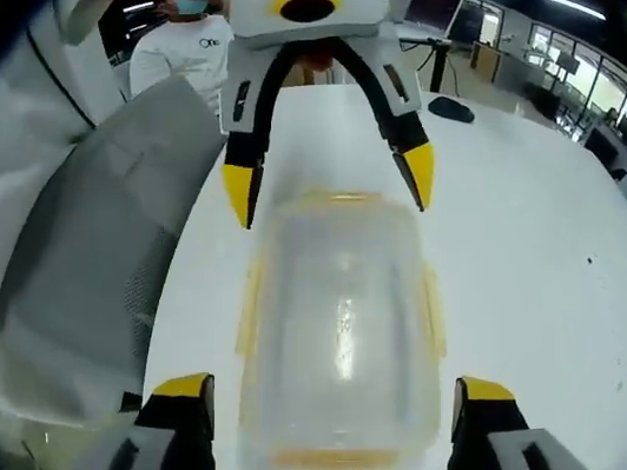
depth gap the spot at (150, 137) vs the spot at (133, 311): 0.069 m
depth reading for the spot at (307, 362): 0.185 m
the spot at (488, 264) z distance from camera: 0.223 m
the spot at (418, 373) depth estimate: 0.169 m
distance camera to the spot at (284, 233): 0.265 m
the spot at (278, 52) observed depth: 0.123 m
